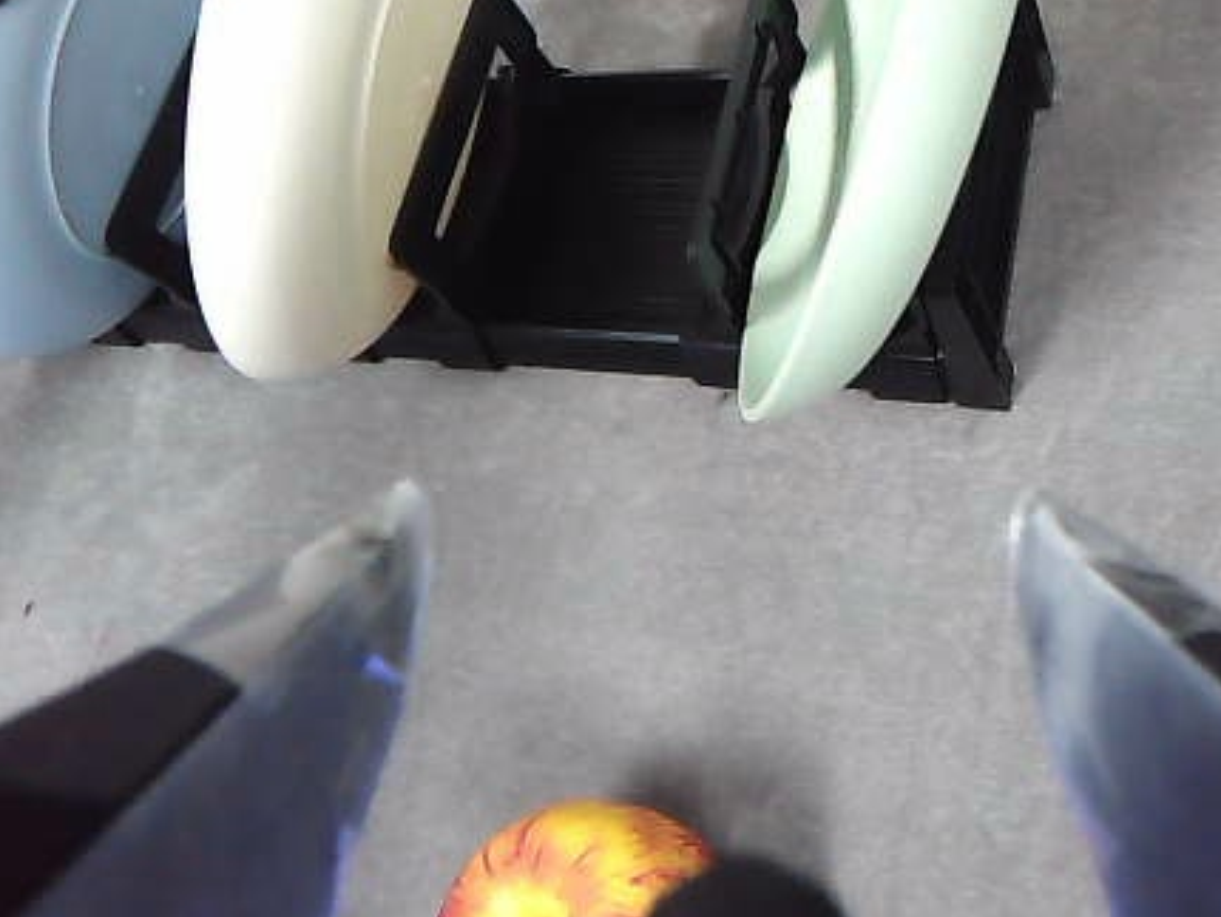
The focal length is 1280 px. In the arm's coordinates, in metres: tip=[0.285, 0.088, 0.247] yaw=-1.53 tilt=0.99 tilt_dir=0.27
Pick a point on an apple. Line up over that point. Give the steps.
Apple: pixel (560, 895)
Spot straight below the gripper: (1021, 875)
Gap right in the image ≈ -0.096 m
Gap up in the image ≈ -0.009 m
Image right, in the arm's axes = (cos(yaw), sin(yaw)) = (cos(-1.53), sin(-1.53)) = (0.041, -0.999)
Image up, in the arm's axes = (-sin(yaw), cos(yaw)) = (0.999, 0.041)
Move = gap right × image right + gap up × image up = -0.096 × (0.041, -0.999) + (-0.009) × (0.999, 0.041) = (-0.013, 0.096) m
Goal = tip + move = (0.285, 0.088) + (-0.013, 0.096) = (0.272, 0.184) m
Length of the move = √((-0.013)² + 0.096²) = 0.097 m
Lined up already (within 0.02 m)? 0.097 ≥ 0.02, so no
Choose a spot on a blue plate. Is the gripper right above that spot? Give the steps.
Blue plate: pixel (9, 114)
Spot straight below the gripper: (1021, 875)
Gap right in the image ≈ -0.253 m
Gap up in the image ≈ 0.197 m
Image right, in the arm's axes = (cos(yaw), sin(yaw)) = (cos(-1.53), sin(-1.53)) = (0.041, -0.999)
Image up, in the arm's axes = (-sin(yaw), cos(yaw)) = (0.999, 0.041)
Move = gap right × image right + gap up × image up = -0.253 × (0.041, -0.999) + 0.197 × (0.999, 0.041) = (0.186, 0.261) m
Goal = tip + move = (0.285, 0.088) + (0.186, 0.261) = (0.471, 0.349) m
Length of the move = √(0.186² + 0.261²) = 0.320 m
Lined up (within 0.02 m)? 0.320 ≥ 0.02, so no
